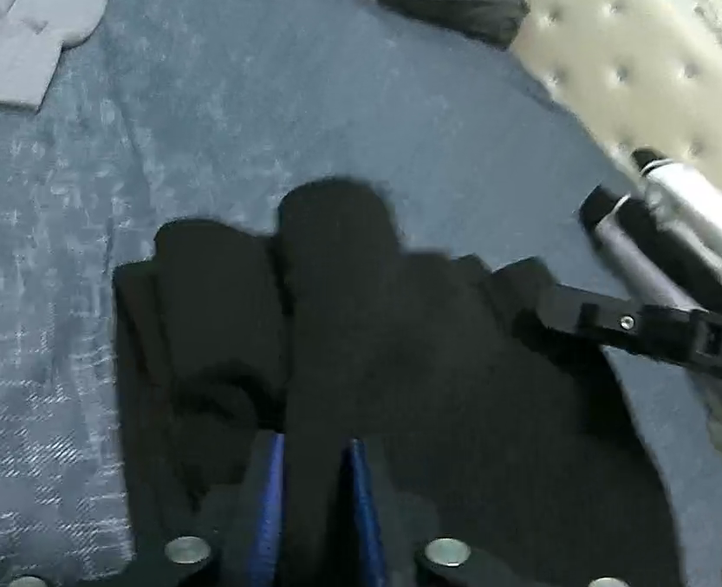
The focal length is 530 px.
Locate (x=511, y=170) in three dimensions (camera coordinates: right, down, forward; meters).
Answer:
(0.176, -0.142, 0.592)

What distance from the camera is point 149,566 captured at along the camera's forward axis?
2.70 inches

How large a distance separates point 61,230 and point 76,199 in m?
0.021

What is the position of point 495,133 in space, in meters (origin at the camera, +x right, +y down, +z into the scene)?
(0.176, -0.205, 0.655)

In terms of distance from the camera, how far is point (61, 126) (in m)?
0.237

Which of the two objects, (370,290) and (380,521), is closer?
(380,521)

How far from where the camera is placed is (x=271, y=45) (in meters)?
0.463

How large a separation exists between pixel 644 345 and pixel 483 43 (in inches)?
36.61

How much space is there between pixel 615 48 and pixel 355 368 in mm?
981

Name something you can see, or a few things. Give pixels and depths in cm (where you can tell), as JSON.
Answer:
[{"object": "silver rod", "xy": [686, 209], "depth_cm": 50.0}, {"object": "black garment", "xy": [400, 322]}, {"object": "cream tufted headboard", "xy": [660, 61], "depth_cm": 78.5}]

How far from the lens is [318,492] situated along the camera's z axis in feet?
0.374

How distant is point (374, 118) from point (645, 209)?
1.067 ft

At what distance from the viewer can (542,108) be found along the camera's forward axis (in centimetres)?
85.9

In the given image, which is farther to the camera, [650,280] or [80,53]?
[650,280]

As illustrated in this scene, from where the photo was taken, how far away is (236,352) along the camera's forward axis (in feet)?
0.434

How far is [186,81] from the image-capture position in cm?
33.7

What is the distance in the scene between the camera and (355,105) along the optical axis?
0.467 meters

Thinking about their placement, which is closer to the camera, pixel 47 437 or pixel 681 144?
pixel 47 437
